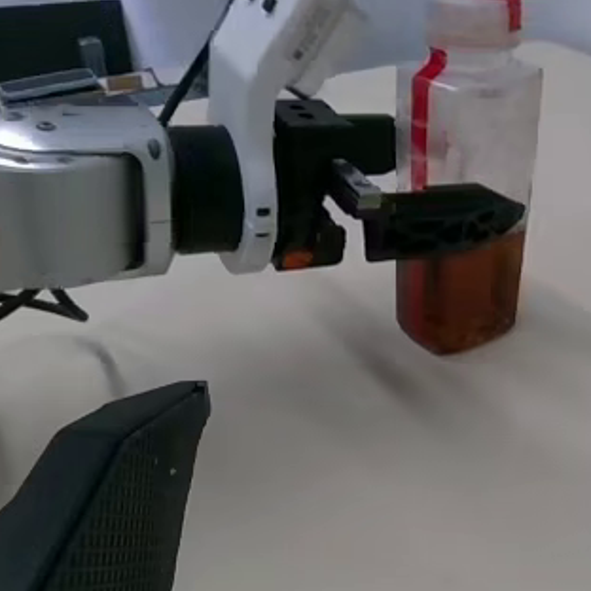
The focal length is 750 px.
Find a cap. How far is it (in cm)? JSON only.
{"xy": [474, 19], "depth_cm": 30.7}
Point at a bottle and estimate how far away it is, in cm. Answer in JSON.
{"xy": [465, 105], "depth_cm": 31.6}
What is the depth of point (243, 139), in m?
0.280
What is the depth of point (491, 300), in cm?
36.6
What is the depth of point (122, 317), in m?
0.401
